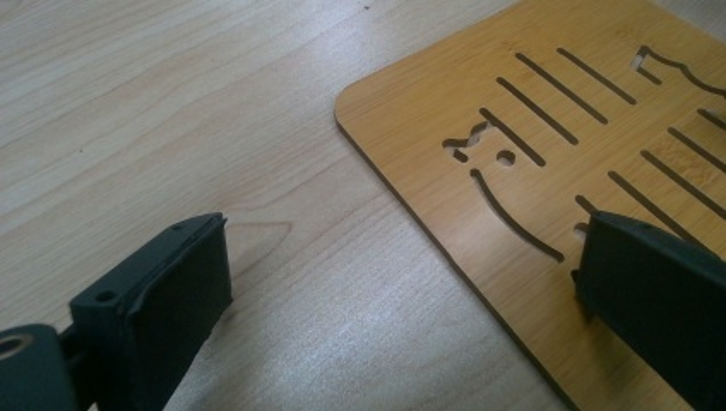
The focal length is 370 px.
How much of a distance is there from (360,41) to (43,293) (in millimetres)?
134

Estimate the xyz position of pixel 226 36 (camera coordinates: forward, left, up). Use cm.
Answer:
(15.2, 5.6, 6.9)

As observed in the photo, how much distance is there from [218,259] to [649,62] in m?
0.16

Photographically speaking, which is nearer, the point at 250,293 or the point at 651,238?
the point at 651,238

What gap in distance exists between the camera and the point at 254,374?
91 millimetres

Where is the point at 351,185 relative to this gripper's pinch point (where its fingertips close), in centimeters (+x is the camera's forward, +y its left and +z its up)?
(0.3, 1.3, 1.3)

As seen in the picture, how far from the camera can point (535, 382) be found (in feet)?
0.29

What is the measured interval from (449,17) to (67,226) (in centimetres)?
15.8

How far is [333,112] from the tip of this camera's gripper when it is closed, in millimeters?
48

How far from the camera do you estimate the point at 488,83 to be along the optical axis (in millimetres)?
133

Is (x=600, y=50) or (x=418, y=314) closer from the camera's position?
(x=418, y=314)

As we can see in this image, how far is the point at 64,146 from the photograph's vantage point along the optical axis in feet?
0.41

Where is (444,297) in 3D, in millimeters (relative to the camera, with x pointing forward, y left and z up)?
(100, -22, -25)

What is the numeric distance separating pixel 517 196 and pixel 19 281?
0.476ft

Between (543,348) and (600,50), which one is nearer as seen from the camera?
(543,348)

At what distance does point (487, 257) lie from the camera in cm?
10.4

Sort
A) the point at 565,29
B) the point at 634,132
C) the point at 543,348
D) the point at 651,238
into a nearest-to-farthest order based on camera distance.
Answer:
the point at 651,238 → the point at 543,348 → the point at 634,132 → the point at 565,29

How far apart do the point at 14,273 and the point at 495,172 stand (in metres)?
0.14

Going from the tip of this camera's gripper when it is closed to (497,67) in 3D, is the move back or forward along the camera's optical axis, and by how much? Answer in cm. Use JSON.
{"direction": "forward", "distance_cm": 2.3}

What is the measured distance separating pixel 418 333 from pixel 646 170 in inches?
3.46

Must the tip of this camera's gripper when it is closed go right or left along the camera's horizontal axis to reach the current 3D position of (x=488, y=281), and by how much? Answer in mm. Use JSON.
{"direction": "right", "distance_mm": 24}

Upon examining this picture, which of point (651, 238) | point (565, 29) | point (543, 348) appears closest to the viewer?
point (651, 238)

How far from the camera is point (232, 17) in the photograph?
0.515 feet

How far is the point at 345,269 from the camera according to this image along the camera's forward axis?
0.10 m

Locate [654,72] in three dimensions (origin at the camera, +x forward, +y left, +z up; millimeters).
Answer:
(134, -106, 48)

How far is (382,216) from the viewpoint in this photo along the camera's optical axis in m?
0.11

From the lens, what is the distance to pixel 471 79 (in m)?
0.13
